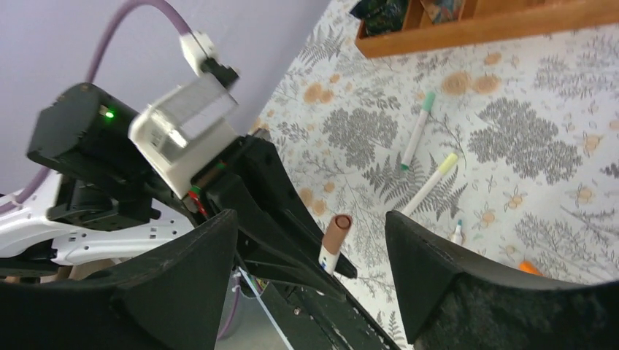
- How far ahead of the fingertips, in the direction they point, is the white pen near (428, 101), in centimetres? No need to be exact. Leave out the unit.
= 30
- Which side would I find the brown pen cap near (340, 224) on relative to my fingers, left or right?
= right
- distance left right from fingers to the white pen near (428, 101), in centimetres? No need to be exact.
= 17 right
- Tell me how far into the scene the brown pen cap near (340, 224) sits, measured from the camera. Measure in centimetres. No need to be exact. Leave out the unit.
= 18
